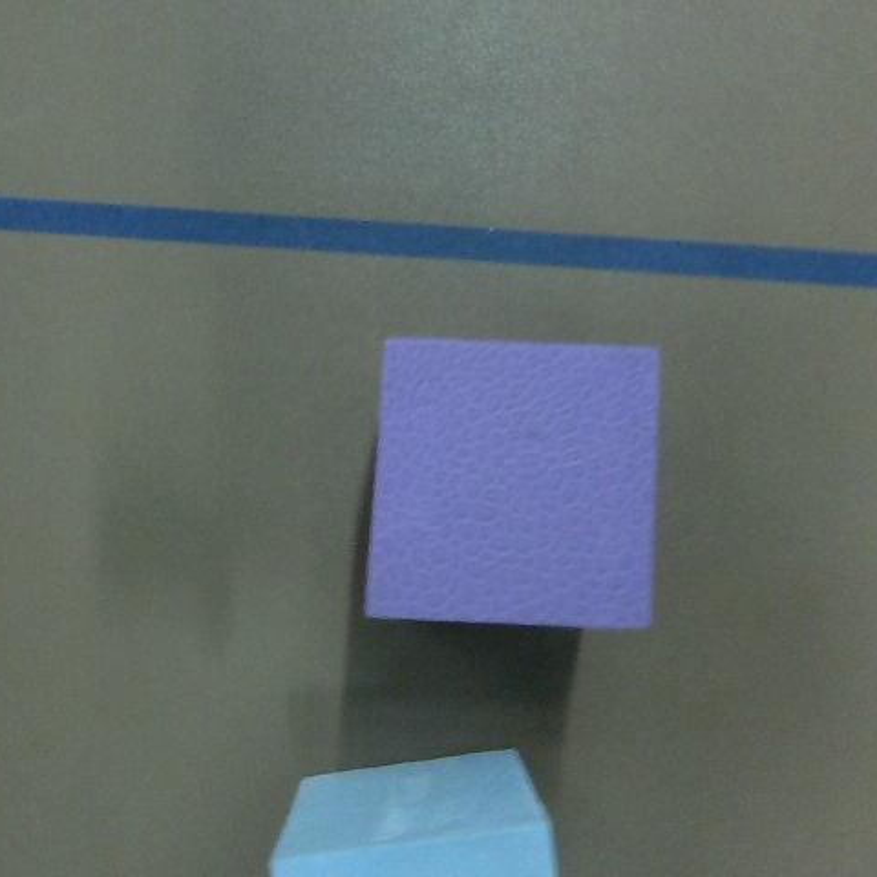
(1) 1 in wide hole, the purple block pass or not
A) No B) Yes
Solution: A
